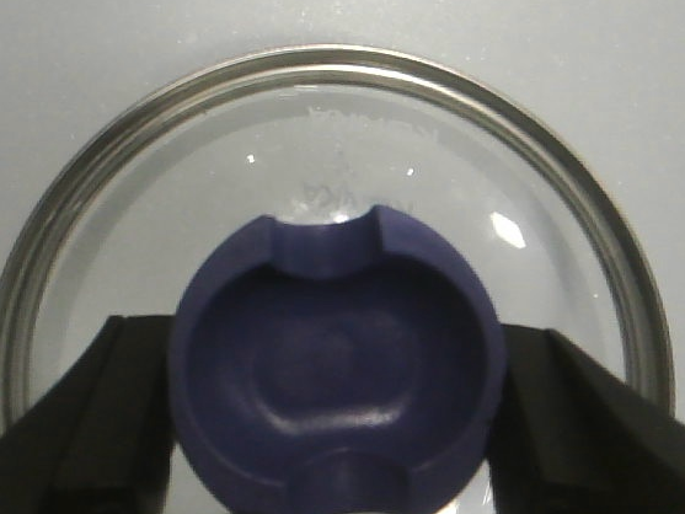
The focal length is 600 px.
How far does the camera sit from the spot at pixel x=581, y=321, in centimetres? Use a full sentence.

The distance between the lens and the spot at pixel x=581, y=321 is 18.7cm.

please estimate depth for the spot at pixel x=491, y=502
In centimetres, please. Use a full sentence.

The spot at pixel x=491, y=502 has a depth from the camera of 18.5cm.

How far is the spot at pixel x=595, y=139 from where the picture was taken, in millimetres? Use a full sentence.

The distance from the camera to the spot at pixel x=595, y=139 is 188mm.

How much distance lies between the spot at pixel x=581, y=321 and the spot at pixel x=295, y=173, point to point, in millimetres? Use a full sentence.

The segment joining the spot at pixel x=581, y=321 and the spot at pixel x=295, y=173 has a length of 98mm.

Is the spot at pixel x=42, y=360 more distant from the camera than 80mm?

yes

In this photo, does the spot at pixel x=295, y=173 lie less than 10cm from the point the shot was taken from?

no

